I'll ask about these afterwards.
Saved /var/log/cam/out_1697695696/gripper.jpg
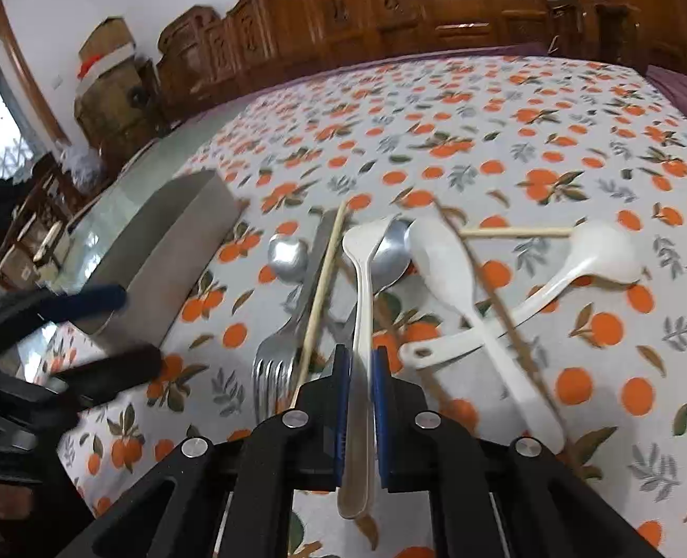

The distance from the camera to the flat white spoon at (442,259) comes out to 18.7 cm.
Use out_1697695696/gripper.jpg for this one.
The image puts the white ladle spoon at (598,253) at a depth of 14.1 cm.
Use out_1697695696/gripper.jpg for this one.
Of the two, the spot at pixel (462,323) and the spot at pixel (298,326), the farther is the spot at pixel (298,326).
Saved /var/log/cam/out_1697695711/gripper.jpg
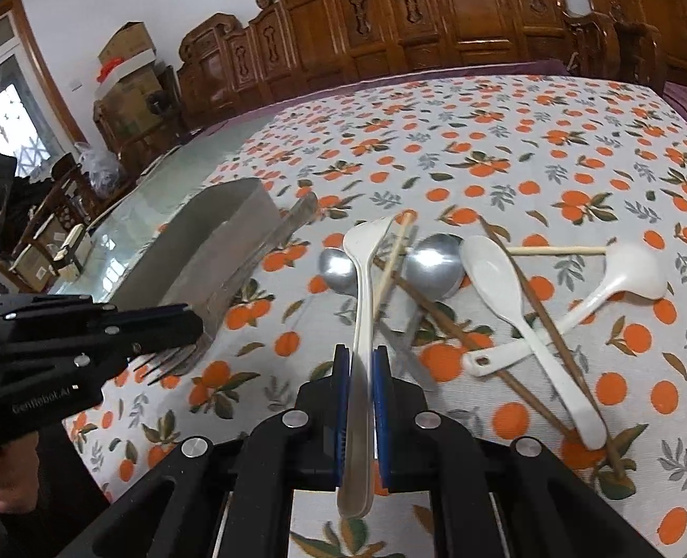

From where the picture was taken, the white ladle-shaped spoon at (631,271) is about 14.3 cm away.
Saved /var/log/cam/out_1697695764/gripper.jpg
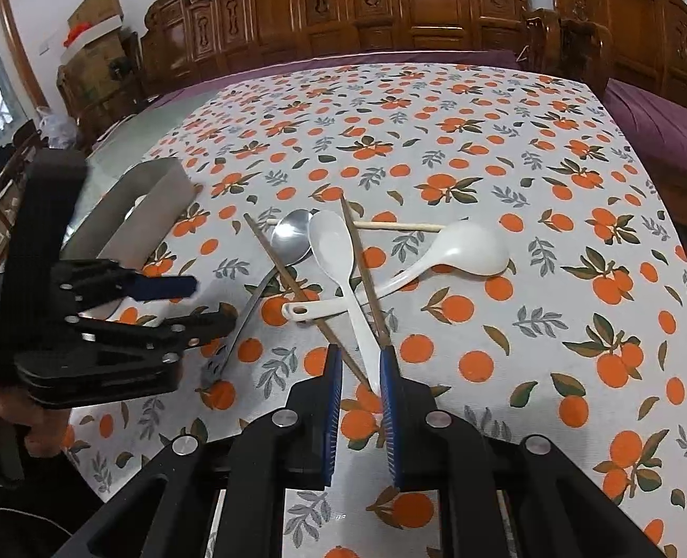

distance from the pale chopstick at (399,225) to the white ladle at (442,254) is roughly 5.5 cm
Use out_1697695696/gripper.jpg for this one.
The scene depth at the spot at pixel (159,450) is 17.6 cm.
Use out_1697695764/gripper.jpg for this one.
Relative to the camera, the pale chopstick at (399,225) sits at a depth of 25.9 cm.
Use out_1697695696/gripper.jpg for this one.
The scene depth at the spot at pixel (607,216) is 17.3 cm.
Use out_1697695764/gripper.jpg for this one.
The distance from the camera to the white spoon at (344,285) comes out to 23.4 cm.
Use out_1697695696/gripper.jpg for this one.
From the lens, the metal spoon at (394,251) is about 19.6 cm away.
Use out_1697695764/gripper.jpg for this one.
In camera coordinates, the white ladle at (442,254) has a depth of 21.6 cm.
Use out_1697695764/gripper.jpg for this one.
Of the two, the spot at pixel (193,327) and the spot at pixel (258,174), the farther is the spot at pixel (258,174).
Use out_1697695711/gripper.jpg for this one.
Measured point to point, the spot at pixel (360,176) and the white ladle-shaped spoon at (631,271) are 29.0 cm apart.
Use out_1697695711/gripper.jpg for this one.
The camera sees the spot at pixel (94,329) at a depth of 11.5 cm.
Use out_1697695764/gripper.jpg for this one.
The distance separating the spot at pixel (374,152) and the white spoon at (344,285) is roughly 18.6 cm.
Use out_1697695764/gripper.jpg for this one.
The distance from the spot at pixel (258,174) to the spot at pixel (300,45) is 118.5 cm.
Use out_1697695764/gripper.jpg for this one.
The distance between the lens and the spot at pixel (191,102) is 71.4 cm.
